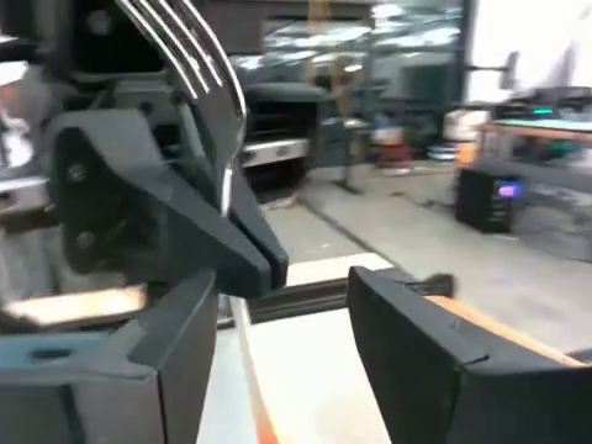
Q1. Which object lies further away from the lens, the spot at x=423, y=62 or the spot at x=461, y=283? Answer in a sentence.
A1. It would be the spot at x=423, y=62.

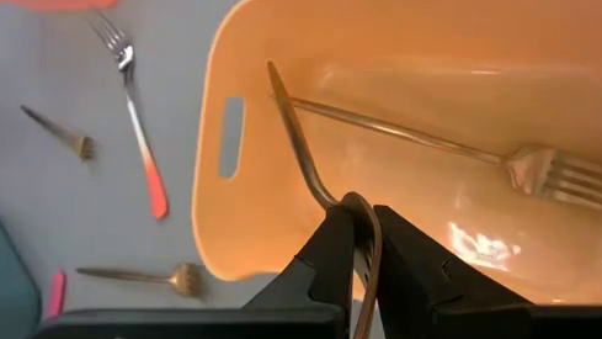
Q2. Which object lies further away from the lens, the spot at x=252, y=247 or the spot at x=350, y=28? Answer in a sentence.
A2. It would be the spot at x=252, y=247.

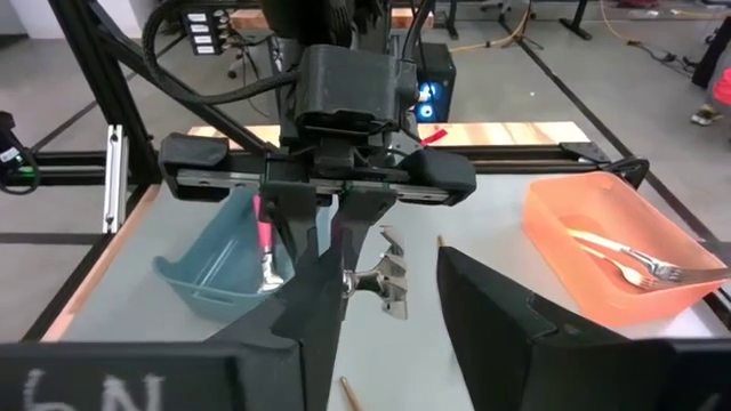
Q3. Which object lies further away from the lens, the spot at x=356, y=101 or the spot at x=664, y=200? Answer in a sentence.
A3. It would be the spot at x=664, y=200.

